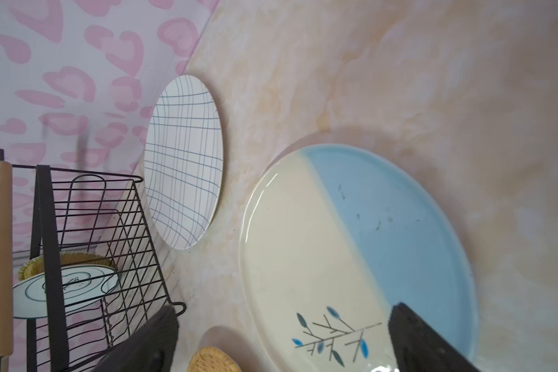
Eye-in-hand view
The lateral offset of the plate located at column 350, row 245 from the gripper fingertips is 0.059 m to the right.
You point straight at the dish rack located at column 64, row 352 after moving 0.239 m to the left and 0.178 m down.
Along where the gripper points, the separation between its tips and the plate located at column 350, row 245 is 0.087 m.
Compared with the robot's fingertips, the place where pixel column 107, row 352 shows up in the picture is lower.
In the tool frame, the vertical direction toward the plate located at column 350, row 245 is down.
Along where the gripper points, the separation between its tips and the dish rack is 0.090 m.
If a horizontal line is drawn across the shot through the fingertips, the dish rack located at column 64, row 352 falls below it.
